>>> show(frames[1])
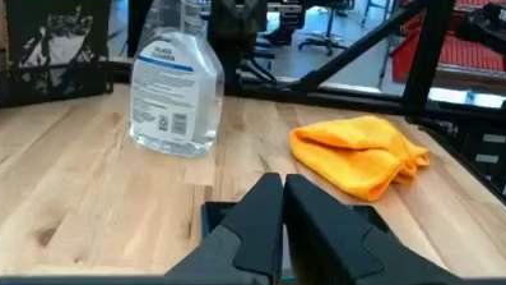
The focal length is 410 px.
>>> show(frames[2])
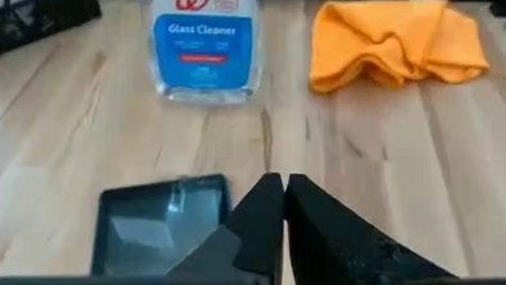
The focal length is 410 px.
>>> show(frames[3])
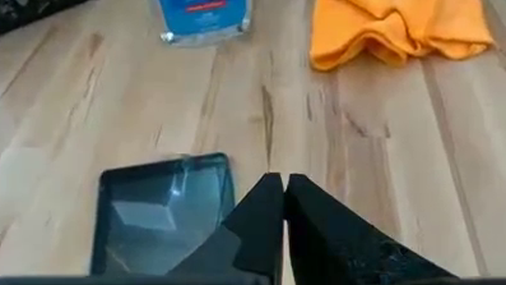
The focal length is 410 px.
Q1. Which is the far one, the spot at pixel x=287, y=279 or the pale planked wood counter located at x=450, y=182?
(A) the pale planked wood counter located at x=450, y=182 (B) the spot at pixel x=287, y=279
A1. (A) the pale planked wood counter located at x=450, y=182

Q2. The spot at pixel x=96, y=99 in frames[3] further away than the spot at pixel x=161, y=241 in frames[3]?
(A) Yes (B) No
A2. (A) Yes

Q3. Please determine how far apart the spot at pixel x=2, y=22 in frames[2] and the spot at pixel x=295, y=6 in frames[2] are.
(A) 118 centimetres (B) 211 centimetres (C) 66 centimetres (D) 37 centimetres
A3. (D) 37 centimetres

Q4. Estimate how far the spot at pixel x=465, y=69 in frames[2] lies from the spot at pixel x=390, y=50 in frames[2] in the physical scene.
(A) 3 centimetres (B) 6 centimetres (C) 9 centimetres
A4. (C) 9 centimetres

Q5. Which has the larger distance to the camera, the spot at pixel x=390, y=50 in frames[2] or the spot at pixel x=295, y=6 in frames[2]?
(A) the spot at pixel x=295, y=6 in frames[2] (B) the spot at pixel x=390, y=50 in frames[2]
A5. (A) the spot at pixel x=295, y=6 in frames[2]

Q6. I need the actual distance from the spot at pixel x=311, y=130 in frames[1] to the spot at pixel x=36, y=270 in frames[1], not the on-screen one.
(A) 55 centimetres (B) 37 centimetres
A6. (B) 37 centimetres

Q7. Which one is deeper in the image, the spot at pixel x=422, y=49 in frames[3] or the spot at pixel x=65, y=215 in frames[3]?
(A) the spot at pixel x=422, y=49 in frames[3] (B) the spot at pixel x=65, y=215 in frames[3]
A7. (A) the spot at pixel x=422, y=49 in frames[3]

